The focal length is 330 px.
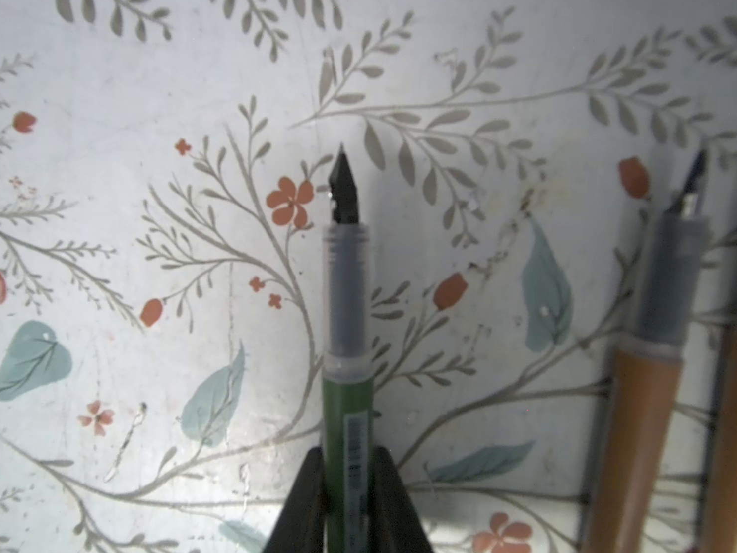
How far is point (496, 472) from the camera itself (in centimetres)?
9.4

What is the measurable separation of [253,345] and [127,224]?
48mm

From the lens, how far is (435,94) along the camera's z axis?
3.34 inches

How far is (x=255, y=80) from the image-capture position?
0.283 ft

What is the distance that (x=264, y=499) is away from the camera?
0.099 m

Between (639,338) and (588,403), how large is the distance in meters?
0.020

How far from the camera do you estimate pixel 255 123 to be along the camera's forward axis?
0.087 metres

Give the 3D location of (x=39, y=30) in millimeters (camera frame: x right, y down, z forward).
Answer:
(-91, -63, 87)

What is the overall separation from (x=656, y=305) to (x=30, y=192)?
17.0 cm

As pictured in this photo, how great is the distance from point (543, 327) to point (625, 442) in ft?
0.103

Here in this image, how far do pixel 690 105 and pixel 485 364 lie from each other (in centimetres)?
7.4

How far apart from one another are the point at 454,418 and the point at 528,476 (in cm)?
2.5

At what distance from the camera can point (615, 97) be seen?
0.083 metres

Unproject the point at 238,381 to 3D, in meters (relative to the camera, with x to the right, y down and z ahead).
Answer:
(-0.038, 0.029, 0.095)

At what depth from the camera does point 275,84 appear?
0.086m

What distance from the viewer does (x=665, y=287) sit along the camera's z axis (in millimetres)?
83

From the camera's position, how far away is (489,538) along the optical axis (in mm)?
97

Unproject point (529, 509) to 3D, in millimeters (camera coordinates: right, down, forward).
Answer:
(45, 61, 95)

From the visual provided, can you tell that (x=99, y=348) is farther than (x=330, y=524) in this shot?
Yes

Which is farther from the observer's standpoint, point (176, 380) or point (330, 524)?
point (176, 380)
